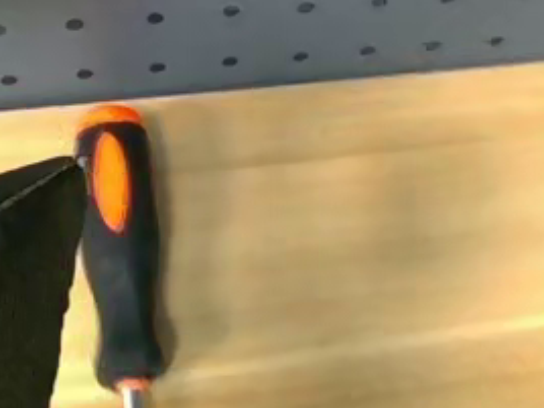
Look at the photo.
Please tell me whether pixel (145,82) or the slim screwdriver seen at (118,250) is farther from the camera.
Probably pixel (145,82).
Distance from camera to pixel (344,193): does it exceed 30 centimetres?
no
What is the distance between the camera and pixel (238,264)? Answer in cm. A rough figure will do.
It's roughly 25 centimetres from the lens.
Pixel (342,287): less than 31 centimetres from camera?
yes
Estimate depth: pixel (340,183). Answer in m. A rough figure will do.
It's about 0.26 metres away.
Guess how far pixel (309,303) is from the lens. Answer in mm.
Approximately 241 millimetres.
